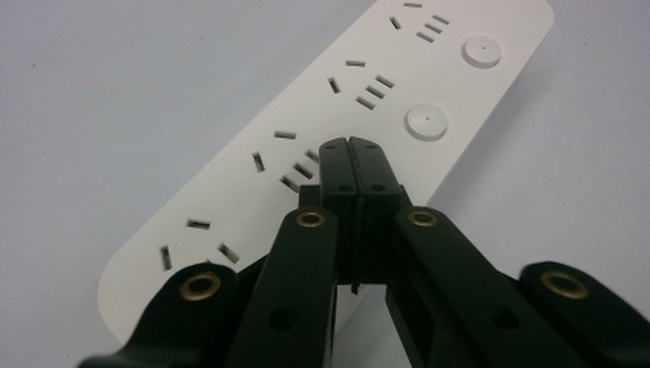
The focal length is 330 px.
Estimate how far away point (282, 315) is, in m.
0.052
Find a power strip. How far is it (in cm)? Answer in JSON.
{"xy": [405, 86], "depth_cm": 13.1}
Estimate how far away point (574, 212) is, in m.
0.139
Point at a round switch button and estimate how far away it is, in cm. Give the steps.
Position in the image: (425, 117)
Opposite edges: (407, 122), (446, 122)
Apparent span = 446 − 407 = 39 px
Physical span ≈ 1.5 cm
Distance = focal length × physical span / apparent span = 330 × 1.5 / 39 = 12.7 cm
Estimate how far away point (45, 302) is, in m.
0.128
